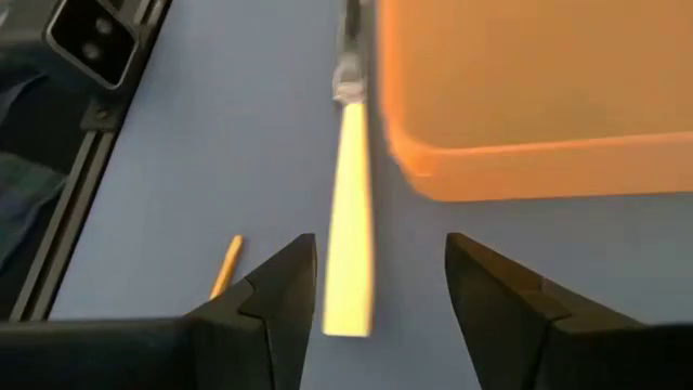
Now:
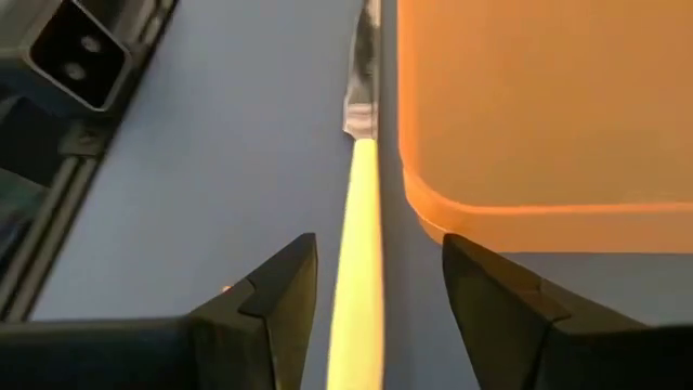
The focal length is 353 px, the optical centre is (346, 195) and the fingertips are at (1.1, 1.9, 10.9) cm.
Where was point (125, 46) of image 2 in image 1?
[130, 28]
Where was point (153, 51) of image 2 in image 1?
[156, 31]
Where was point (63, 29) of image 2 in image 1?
[77, 12]
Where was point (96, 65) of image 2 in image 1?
[109, 46]
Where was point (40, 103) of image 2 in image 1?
[62, 82]
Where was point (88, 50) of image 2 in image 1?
[101, 32]
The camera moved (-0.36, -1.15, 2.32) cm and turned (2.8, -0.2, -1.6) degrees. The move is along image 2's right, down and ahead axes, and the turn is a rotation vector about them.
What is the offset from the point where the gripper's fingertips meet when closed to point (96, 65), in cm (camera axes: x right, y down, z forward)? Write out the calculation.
Same point in image 1: (109, 46)
Lens distortion: small
With the camera's turn undone = (109, 46) rotated by (-2.8, 0.2, 1.6) degrees = (119, 60)
Parallax in x = 119 - 96 = 23 px
Pixels from centre = 119 - 346 = -227 px
Depth = (focal length * move right - pixels from centre * move ahead) / parallax = (353 * (-0.36) - (-227) * 2.32) / 23 = (-127.08 - (-526.64)) / 23 = 399.56 / 23 = 17.4 cm
Right of the camera: about -12.5 cm
Down from the camera: about -6.5 cm
Offset = (right, down, depth) - fingertips = (-12.5, -6.5, 17.4) - (1.1, 1.9, 10.9) = (-13.6, -8.4, 6.5) cm
Would the fingertips close on that exact spot? no
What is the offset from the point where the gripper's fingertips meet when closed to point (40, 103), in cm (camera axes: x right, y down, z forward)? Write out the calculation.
Same point in image 1: (62, 82)
Lens distortion: small
With the camera's turn undone = (62, 82) rotated by (-2.8, 0.2, 1.6) degrees = (71, 93)
Parallax in x = 71 - 40 = 31 px
Pixels from centre = 71 - 346 = -275 px
Depth = (focal length * move right - pixels from centre * move ahead) / parallax = (353 * (-0.36) - (-275) * 2.32) / 31 = (-127.08 - (-638)) / 31 = 510.92 / 31 = 16.5 cm
Right of the camera: about -14.5 cm
Down from the camera: about -4.4 cm
Offset = (right, down, depth) - fingertips = (-14.5, -4.4, 16.5) - (1.1, 1.9, 10.9) = (-15.6, -6.3, 5.6) cm
Would the fingertips close on that exact spot? no
